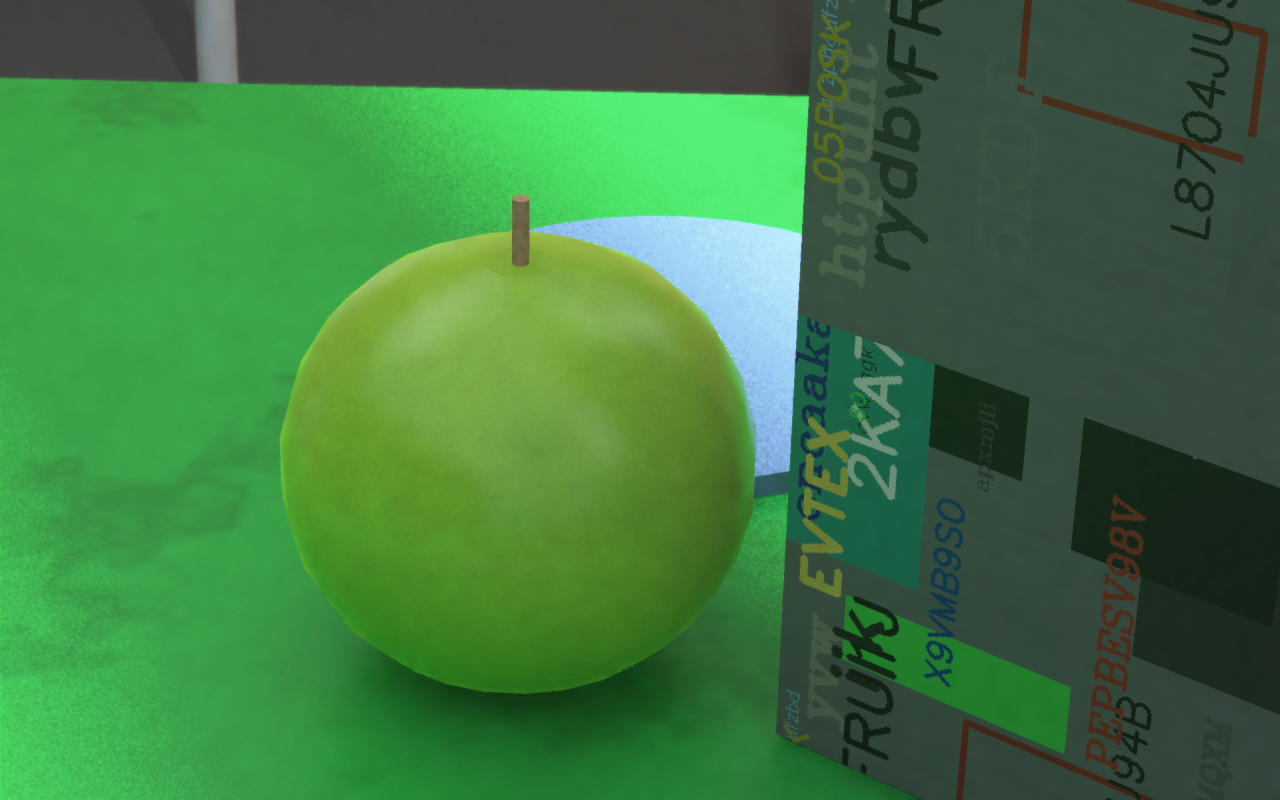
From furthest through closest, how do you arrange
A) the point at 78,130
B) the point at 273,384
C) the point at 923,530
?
the point at 78,130
the point at 273,384
the point at 923,530

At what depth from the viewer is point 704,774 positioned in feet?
1.490

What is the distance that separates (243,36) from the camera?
2357 mm

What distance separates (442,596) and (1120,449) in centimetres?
9.8

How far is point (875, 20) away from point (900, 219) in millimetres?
27

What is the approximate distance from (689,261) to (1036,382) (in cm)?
19.2

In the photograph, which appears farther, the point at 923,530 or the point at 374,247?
the point at 374,247

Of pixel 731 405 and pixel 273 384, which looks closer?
pixel 731 405

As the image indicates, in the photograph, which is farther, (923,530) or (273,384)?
(273,384)

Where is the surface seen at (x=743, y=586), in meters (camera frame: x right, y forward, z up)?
(0.016, 0.500, -0.030)

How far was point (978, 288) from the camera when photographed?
1.340 feet

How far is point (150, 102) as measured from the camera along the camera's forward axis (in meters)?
0.665

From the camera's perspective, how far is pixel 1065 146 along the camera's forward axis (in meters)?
0.392

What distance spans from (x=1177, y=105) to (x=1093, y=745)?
94 millimetres

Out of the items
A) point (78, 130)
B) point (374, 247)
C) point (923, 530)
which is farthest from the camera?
point (78, 130)

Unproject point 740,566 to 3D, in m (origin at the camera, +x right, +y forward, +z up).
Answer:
(0.016, 0.505, -0.027)

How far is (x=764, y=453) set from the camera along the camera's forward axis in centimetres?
53.0

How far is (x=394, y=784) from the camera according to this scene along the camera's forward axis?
450 mm

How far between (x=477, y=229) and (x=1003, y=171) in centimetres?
22.8

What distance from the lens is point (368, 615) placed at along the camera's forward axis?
0.450m

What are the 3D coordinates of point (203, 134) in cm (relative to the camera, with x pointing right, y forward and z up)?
(-9.0, 65.1, 5.5)

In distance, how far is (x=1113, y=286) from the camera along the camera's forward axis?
39.5 centimetres

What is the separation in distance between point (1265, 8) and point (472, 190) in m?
0.283
